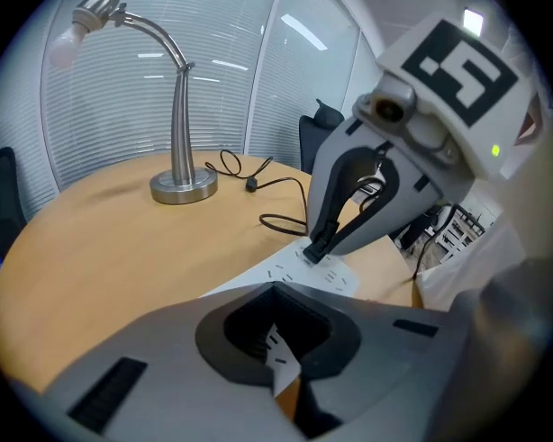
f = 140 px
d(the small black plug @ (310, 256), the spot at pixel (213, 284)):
104 millimeters
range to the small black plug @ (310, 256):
130 millimeters
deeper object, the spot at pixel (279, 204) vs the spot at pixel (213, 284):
the spot at pixel (279, 204)
